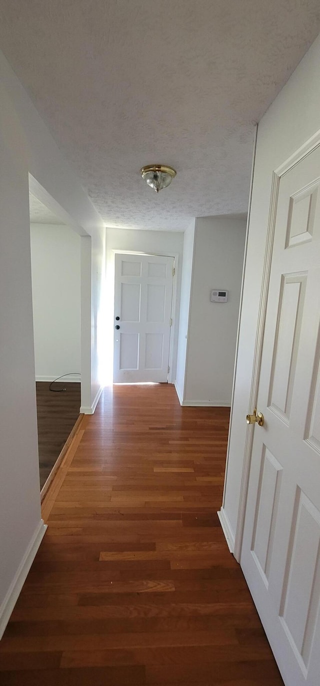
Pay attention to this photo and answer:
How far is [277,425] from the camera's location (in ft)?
3.64

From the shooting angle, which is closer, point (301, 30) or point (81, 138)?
point (301, 30)

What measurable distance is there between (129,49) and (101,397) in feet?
11.0

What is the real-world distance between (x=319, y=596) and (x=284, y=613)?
33cm

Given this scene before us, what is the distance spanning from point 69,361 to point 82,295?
1631 mm

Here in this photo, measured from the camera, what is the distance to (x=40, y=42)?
0.98 meters

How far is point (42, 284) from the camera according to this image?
406 cm

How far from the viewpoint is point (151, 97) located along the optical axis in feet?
4.02

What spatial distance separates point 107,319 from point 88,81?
3167 millimetres

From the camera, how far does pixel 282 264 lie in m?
1.09

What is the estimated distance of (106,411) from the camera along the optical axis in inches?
130

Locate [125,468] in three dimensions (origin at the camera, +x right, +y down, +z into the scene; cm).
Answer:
(-28, 102, 224)

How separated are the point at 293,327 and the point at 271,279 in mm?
278

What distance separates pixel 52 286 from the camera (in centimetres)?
409

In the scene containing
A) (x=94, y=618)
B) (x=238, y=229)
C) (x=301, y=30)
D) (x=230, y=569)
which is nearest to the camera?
(x=301, y=30)

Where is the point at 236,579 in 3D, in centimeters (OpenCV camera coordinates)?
(39, 120, 140)

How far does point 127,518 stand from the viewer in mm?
1751

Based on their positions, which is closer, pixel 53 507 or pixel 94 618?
pixel 94 618

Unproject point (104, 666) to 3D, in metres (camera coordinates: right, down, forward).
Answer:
(-0.21, 1.24, 1.06)

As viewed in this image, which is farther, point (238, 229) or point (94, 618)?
point (238, 229)

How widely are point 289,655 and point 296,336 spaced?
1128 mm

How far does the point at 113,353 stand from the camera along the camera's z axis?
4172 mm

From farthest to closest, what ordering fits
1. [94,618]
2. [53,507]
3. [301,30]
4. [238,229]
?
[238,229]
[53,507]
[94,618]
[301,30]
